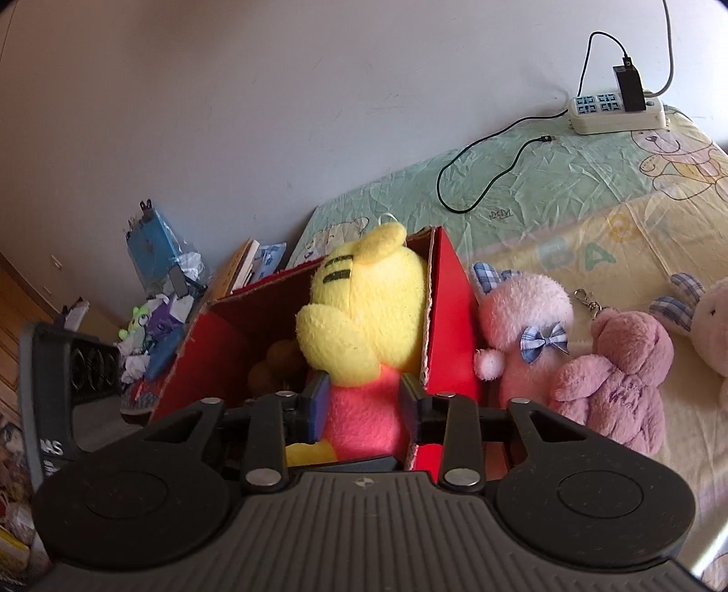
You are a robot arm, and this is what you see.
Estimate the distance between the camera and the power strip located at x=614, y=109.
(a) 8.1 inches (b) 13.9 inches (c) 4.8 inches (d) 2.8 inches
b

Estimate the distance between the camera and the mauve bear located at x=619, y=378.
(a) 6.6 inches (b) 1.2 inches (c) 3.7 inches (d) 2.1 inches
a

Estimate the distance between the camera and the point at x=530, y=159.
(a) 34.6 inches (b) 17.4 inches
b

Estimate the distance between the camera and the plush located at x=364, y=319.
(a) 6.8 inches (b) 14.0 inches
a

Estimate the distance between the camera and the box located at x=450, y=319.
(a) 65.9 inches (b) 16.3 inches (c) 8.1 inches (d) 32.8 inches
c

